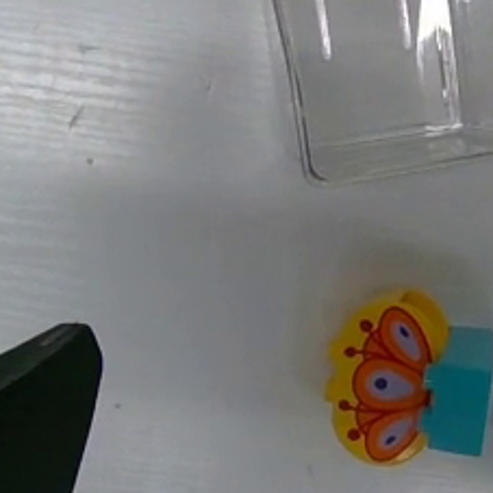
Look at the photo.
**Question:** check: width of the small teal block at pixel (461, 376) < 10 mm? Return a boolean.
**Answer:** false

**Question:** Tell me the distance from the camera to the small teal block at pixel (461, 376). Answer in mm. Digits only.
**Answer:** 296

